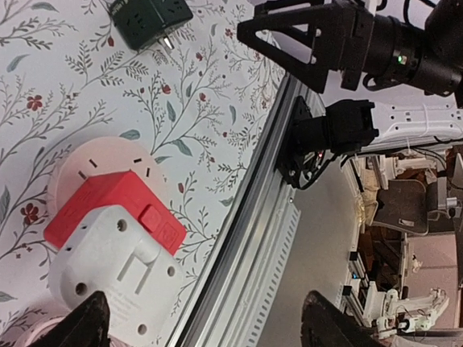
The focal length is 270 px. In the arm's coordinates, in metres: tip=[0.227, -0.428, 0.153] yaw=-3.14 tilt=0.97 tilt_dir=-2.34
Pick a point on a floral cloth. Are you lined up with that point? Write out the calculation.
Floral cloth: at (47, 79)
Where the gripper would land if it went straight down: (141, 287)
Gap right in the image ≈ -0.039 m
Gap up in the image ≈ 0.144 m
Image right, in the arm's axes = (cos(yaw), sin(yaw)) = (cos(-3.14), sin(-3.14)) = (-1.000, -0.002)
Image up, in the arm's axes = (-sin(yaw), cos(yaw)) = (0.002, -1.000)
Move = gap right * image right + gap up * image up = -0.039 * (-1.000, -0.002) + 0.144 * (0.002, -1.000) = (0.039, -0.144) m
Target = tip + move = (0.227, -0.428) + (0.039, -0.144) = (0.266, -0.572) m
Length of the move = sqrt(0.039^2 + (-0.144)^2) = 0.149 m
Lined up (within 0.02 m)? 0.149 >= 0.02, so no
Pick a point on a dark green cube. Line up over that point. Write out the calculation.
Dark green cube: at (151, 8)
Where the gripper would land if it went straight down: (141, 287)
Gap right in the image ≈ 0.024 m
Gap up in the image ≈ 0.218 m
Image right, in the arm's axes = (cos(yaw), sin(yaw)) = (cos(-3.14), sin(-3.14)) = (-1.000, -0.002)
Image up, in the arm's axes = (-sin(yaw), cos(yaw)) = (0.002, -1.000)
Move = gap right * image right + gap up * image up = 0.024 * (-1.000, -0.002) + 0.218 * (0.002, -1.000) = (-0.024, -0.218) m
Target = tip + move = (0.227, -0.428) + (-0.024, -0.218) = (0.203, -0.646) m
Length of the move = sqrt((-0.024)^2 + (-0.218)^2) = 0.219 m
Already lined up (within 0.02 m)? 0.219 >= 0.02, so no
